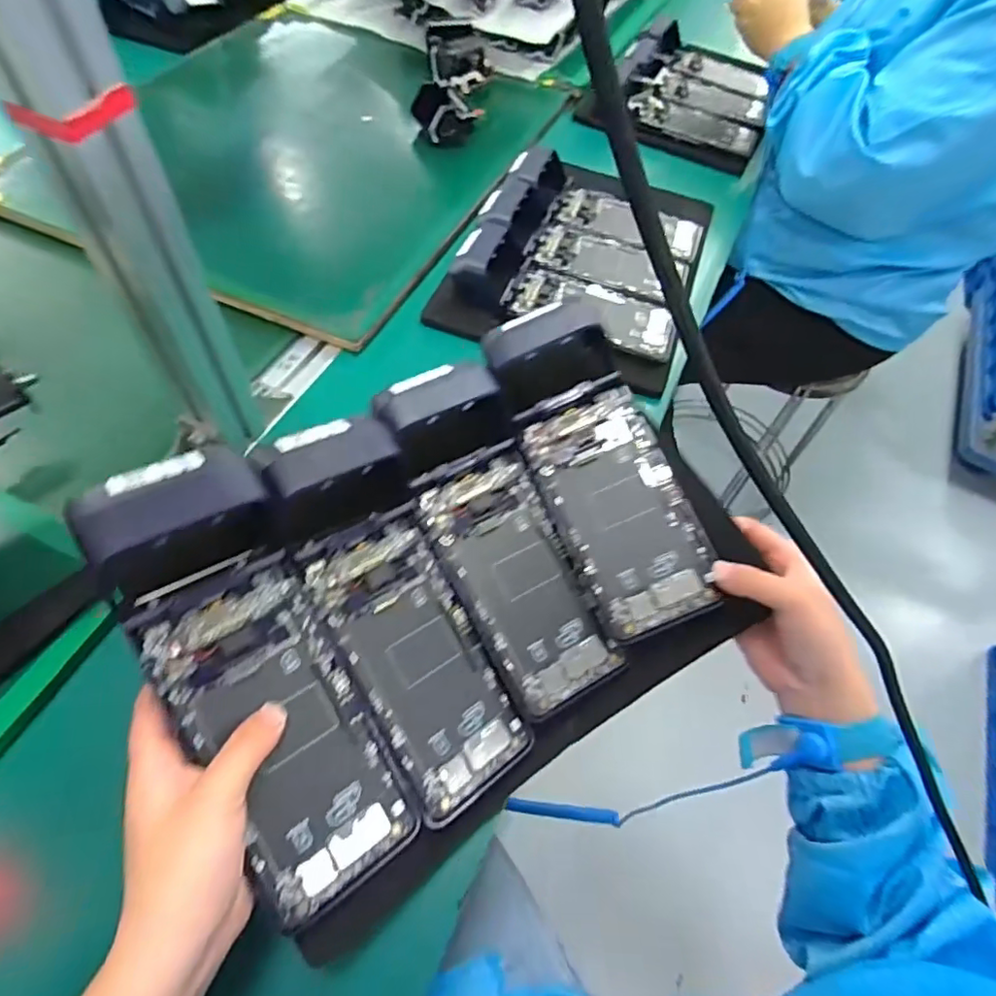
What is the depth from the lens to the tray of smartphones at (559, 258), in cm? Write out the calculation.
Opposite edges: (425, 305), (667, 381)
Physical span parallel to the image plane ≈ 27.2 cm
Span in the image = √((667 - 425)² + (381 - 305)²) = 254 px
Focal length ≈ 580 px
Distance = focal length × physical span / span in the image = 580 × 27.2 / 254 = 62.1 cm
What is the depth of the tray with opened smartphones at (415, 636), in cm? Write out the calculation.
Opposite edges: (184, 754), (695, 474)
Physical span parallel to the image plane ≈ 33.7 cm
Span in the image = √((695 - 184)² + (754 - 474)²) = 583 px
Distance = focal length × physical span / span in the image = 580 × 33.7 / 583 = 33.5 cm
